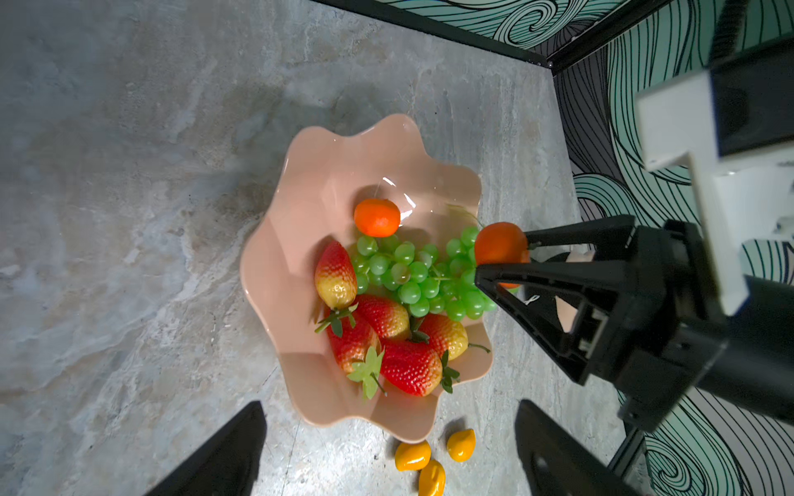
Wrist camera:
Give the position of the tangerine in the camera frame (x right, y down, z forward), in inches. (2.8, -0.3, 7.3)
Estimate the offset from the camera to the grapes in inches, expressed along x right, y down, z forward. (0.9, 0.7, 9.9)
